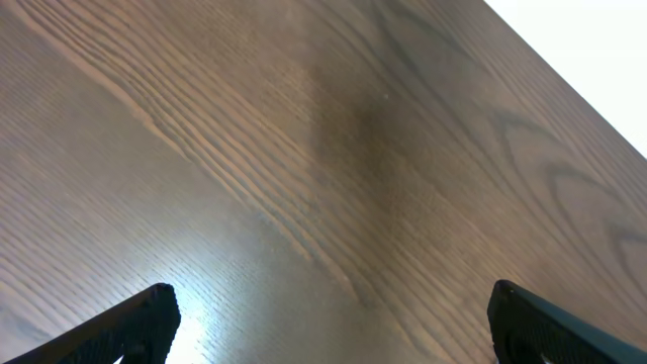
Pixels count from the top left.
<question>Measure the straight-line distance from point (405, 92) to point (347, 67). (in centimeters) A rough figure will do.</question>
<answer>About 7 centimeters.</answer>
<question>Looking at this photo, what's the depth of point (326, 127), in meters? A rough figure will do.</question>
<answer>Roughly 0.34 meters from the viewpoint.</answer>
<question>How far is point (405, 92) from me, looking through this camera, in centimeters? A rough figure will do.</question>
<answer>Somewhere near 36 centimeters.</answer>
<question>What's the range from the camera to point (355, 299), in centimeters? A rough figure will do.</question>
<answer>33 centimeters or so.</answer>
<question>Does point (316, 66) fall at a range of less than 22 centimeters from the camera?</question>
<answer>Nope.</answer>
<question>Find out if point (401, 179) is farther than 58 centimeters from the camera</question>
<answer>Nope.</answer>
